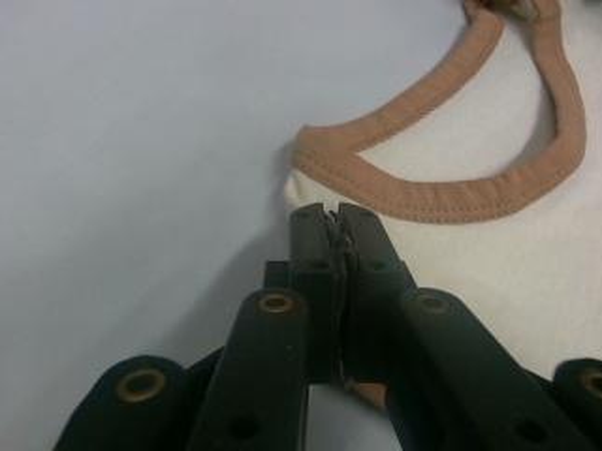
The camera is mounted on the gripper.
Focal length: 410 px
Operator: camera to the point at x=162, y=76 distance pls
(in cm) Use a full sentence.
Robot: The camera is separated from the point at x=162, y=76 by 13.5 cm.
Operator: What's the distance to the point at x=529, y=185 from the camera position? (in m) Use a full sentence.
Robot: The camera sees the point at x=529, y=185 at a depth of 0.127 m.
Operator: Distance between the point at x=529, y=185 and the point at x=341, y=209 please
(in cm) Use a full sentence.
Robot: As the crow flies, the point at x=529, y=185 to the point at x=341, y=209 is 6.7 cm.
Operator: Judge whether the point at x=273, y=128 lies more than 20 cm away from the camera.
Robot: No
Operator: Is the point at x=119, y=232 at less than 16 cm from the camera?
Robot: Yes
